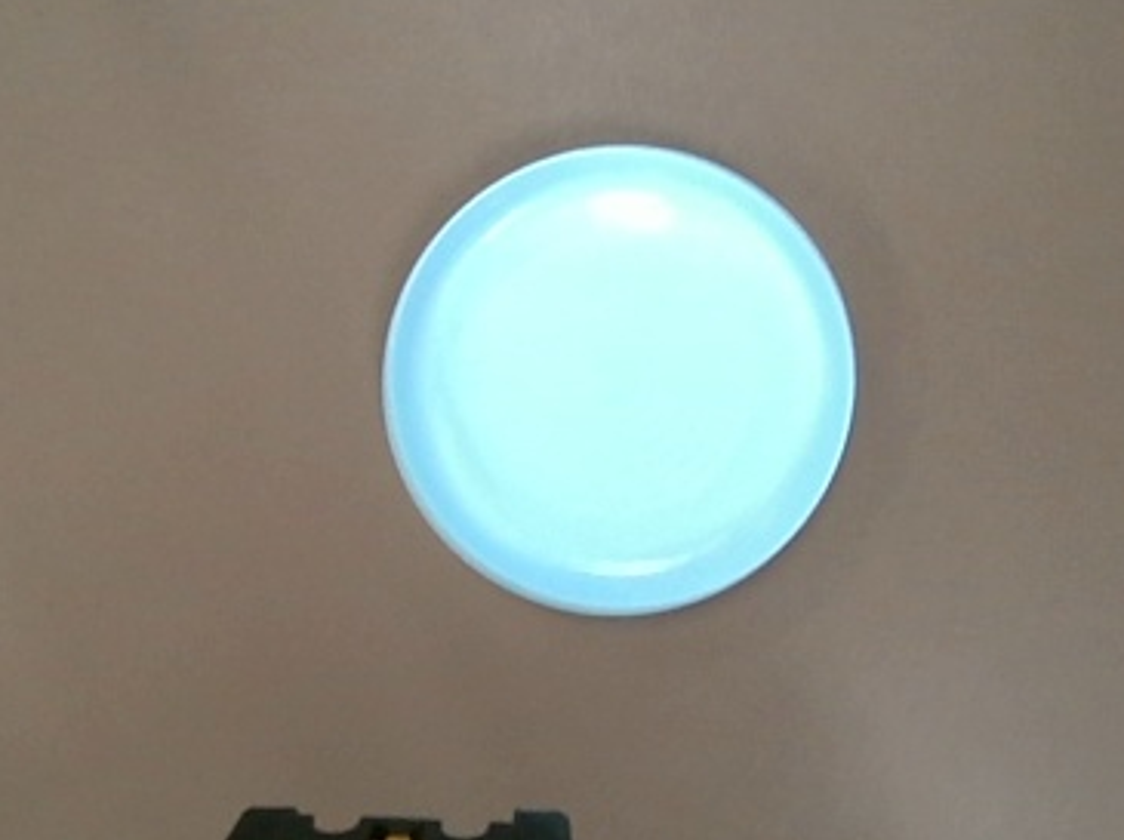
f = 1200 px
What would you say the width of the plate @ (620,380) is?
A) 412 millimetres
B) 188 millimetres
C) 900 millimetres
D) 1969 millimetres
B
